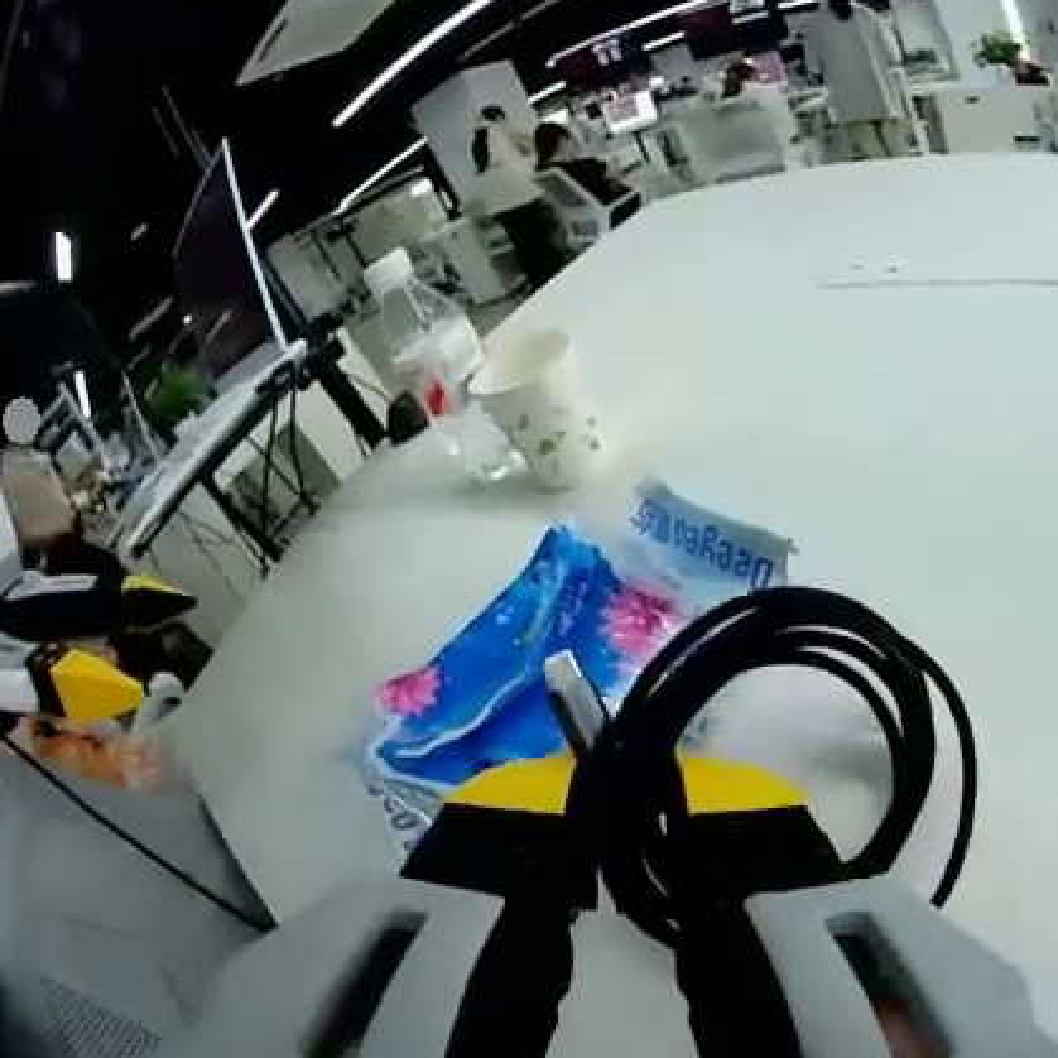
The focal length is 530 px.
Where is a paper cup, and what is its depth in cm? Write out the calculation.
Location: (531, 392)
Endpoints: (508, 435), (581, 380)
Size in the image = sqrt((581 - 508)^2 + (435 - 380)^2) = 91 px
True size ≈ 5.3 cm
Depth = focal length * true size / size in the image = 530 * 5.3 / 91 = 30.9 cm
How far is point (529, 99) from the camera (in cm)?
370.9
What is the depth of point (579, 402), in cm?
30.7
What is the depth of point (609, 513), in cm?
30.2
